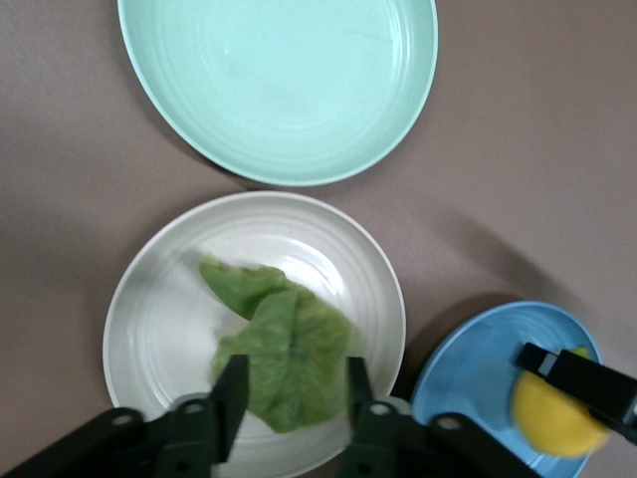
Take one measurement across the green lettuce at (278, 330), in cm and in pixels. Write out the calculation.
Physical size: about 11.8 cm
Endpoints: (271, 267), (291, 431)
Apparent size = sqrt((291 - 271)^2 + (431 - 267)^2) = 165 px
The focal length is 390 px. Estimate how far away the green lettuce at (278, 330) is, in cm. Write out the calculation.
Depth = focal length * physical size / apparent size = 390 * 11.8 / 165 = 27.9 cm
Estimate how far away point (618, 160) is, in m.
0.349
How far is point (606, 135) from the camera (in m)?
0.342
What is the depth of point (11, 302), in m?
0.230
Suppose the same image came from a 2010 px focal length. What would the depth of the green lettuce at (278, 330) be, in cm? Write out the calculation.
Depth = focal length * physical size / apparent size = 2010 * 11.8 / 165 = 143.7 cm
